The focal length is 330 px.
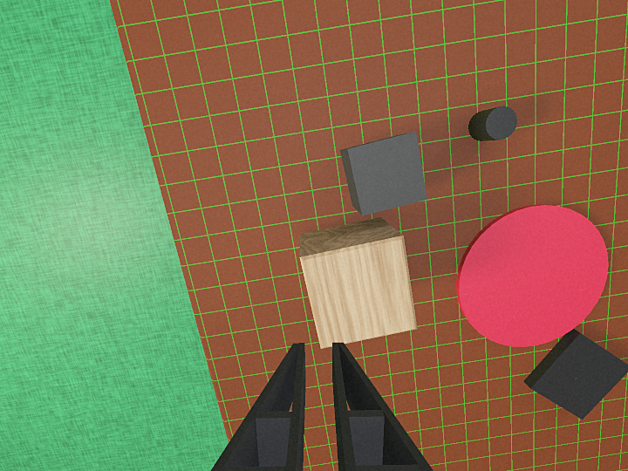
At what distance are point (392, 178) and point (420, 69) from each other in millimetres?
70

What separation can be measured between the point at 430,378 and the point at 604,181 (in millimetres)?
167

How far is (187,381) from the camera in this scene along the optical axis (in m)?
1.185

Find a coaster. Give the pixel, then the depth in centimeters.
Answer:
[532,275], 21.1 centimeters

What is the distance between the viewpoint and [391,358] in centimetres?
22.7

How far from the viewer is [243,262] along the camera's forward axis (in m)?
0.207

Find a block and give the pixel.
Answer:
(385, 174)

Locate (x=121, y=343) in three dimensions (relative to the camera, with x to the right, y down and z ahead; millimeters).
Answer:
(-664, 372, 1141)

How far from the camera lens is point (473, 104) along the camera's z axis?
0.620ft

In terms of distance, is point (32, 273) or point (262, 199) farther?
point (32, 273)

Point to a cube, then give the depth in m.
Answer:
(358, 282), 0.159 m

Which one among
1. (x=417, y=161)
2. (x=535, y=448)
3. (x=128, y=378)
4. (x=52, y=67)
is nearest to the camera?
(x=417, y=161)

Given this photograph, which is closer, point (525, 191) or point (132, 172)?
point (525, 191)

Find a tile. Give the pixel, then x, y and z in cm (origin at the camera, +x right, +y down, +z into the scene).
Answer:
[576,373], at (17.9, 9.4, 22.6)

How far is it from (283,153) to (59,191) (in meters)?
1.123

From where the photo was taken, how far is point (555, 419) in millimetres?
243

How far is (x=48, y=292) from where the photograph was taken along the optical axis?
1089 millimetres

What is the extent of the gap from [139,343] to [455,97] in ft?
4.125

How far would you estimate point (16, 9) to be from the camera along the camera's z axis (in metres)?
0.895

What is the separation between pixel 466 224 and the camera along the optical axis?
0.675 feet

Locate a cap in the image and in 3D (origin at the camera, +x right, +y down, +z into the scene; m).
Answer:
[493, 124], at (0.094, -0.058, 0.174)

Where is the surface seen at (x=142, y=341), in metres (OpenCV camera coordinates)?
(-0.592, 0.366, 1.142)
